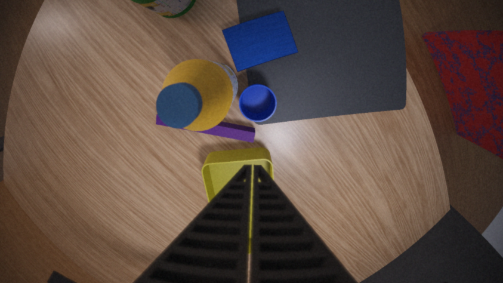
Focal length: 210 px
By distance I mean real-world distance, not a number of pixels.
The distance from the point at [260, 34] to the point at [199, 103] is 16 cm.
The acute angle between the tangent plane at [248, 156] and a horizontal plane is 90 degrees.
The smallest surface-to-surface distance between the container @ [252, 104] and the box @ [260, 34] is 2 cm.
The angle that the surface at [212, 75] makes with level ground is 59 degrees.
